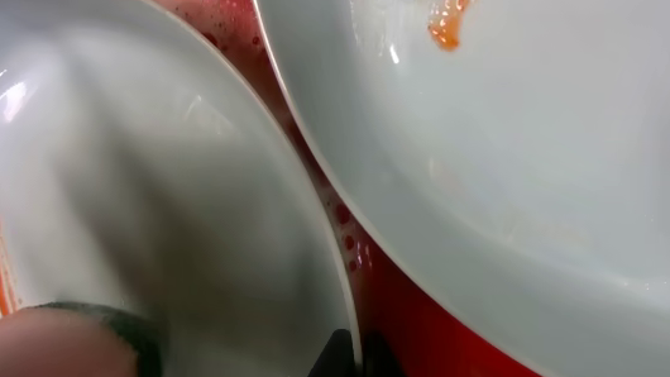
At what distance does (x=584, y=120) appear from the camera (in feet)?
0.25

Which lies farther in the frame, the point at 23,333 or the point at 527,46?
the point at 23,333

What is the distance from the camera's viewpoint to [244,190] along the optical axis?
0.339 ft

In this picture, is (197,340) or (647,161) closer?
(647,161)

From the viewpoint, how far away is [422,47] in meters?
0.08

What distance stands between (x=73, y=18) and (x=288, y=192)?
2.97 inches

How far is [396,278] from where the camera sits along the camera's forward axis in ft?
0.31

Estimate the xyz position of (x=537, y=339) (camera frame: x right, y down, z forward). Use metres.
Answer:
(0.038, 0.028, 0.074)

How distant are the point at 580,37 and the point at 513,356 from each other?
0.06 meters

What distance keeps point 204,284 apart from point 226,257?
1.1 cm

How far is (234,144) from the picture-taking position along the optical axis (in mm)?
103

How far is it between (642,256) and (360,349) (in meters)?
0.06

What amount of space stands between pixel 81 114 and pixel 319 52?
7.8cm

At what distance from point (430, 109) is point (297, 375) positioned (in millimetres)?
73

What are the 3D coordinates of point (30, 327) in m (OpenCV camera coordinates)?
(-0.074, 0.034, 0.102)

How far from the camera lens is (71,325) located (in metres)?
0.11

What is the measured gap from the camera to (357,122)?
0.275 ft

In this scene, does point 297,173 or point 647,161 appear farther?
point 297,173

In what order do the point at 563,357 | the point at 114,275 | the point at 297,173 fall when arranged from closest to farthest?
the point at 563,357 → the point at 297,173 → the point at 114,275

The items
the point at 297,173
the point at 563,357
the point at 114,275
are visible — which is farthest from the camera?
the point at 114,275

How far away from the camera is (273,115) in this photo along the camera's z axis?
0.328ft

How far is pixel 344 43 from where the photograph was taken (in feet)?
0.28

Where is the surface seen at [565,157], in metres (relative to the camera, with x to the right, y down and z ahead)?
(0.045, -0.006, 0.077)
